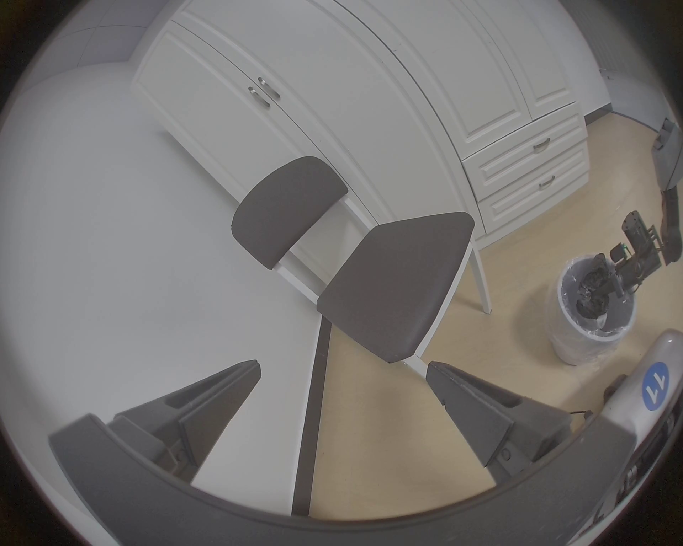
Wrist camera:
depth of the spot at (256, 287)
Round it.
85 cm
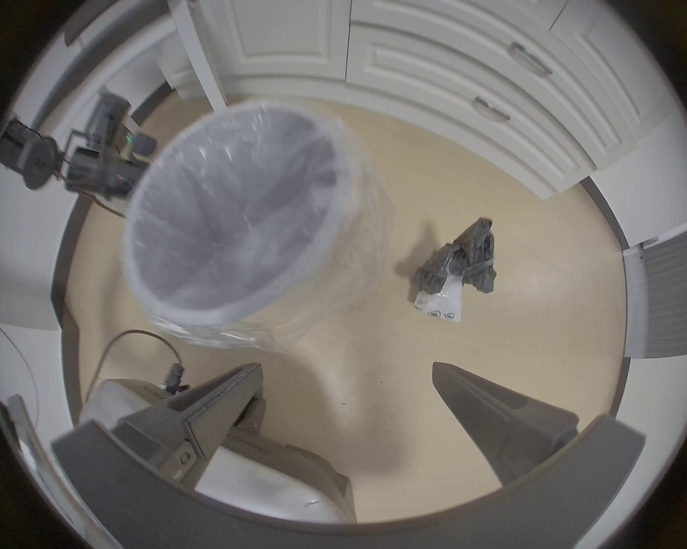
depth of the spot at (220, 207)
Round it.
20 cm
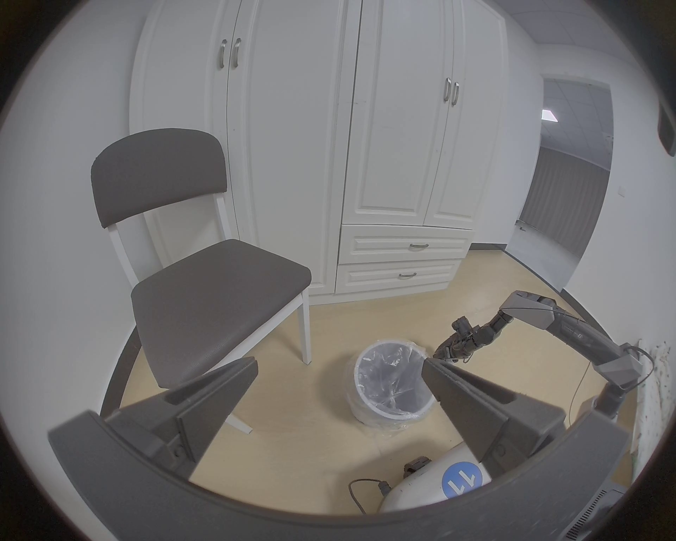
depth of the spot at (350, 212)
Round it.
69 cm
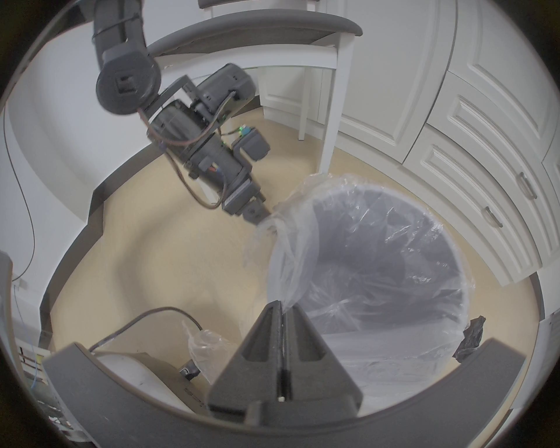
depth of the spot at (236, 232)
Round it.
41 cm
